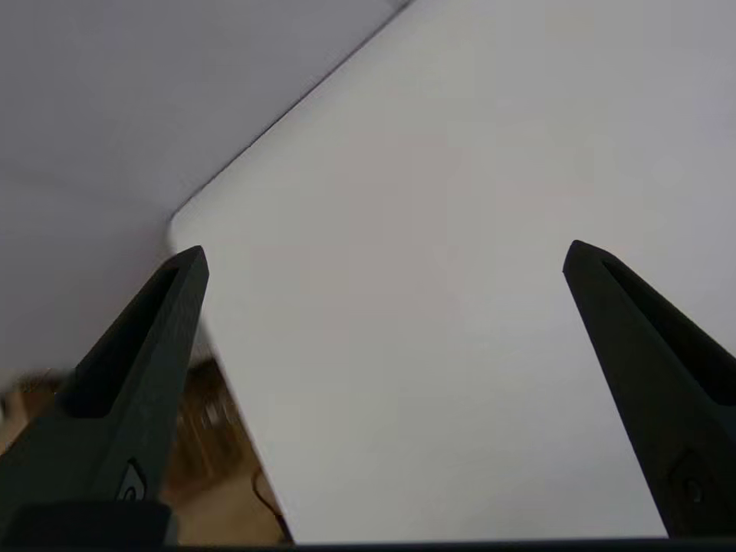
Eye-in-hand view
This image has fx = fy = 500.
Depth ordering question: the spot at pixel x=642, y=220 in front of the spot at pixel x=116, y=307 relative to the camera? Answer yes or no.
Yes
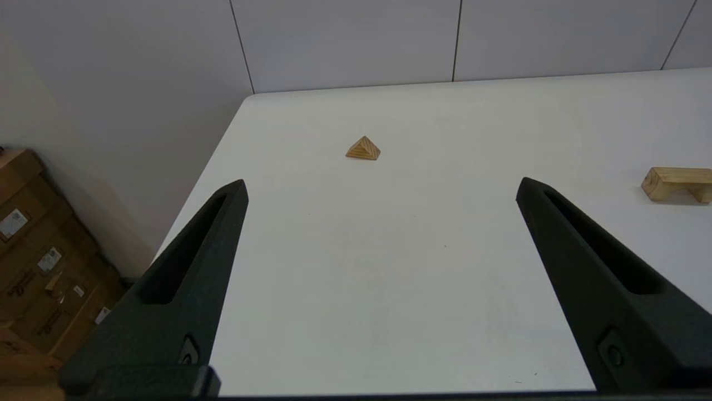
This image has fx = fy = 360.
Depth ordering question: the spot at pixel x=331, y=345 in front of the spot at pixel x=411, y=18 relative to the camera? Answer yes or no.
Yes
